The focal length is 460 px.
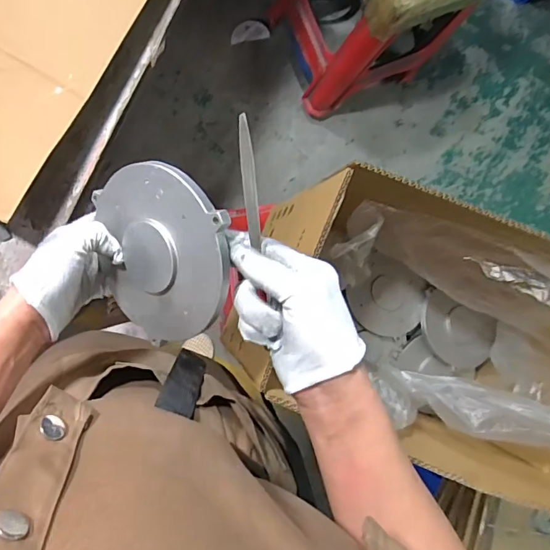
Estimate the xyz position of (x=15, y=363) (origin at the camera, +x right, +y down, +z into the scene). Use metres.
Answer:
(-0.199, 0.068, 0.321)

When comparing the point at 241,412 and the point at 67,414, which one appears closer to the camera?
the point at 67,414

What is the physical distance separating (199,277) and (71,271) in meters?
0.100

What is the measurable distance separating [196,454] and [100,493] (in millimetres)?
55

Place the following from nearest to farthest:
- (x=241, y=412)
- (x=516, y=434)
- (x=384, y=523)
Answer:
(x=384, y=523) < (x=241, y=412) < (x=516, y=434)

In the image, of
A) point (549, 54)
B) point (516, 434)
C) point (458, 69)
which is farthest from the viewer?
point (549, 54)

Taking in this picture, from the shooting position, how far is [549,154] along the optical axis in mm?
1949

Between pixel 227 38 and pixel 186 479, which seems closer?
pixel 186 479

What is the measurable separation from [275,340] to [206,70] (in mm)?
1283

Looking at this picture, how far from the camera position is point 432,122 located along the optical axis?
5.669ft

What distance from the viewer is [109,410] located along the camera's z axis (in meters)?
0.271

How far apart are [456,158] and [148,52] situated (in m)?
1.354

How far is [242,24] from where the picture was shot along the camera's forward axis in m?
1.496

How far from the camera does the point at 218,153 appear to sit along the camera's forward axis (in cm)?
139.3

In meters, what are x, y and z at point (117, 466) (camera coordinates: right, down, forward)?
(-0.081, 0.097, 0.222)

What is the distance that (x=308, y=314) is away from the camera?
30.1 centimetres

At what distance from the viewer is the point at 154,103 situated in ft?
4.506

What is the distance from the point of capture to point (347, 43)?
1.224m

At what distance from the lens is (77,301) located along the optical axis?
1.225 ft

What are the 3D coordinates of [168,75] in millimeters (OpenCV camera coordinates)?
(-336, -619, 1367)

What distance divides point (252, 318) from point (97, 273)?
16.3cm

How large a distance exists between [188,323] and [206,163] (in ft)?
3.559

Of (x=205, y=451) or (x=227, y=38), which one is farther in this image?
(x=227, y=38)
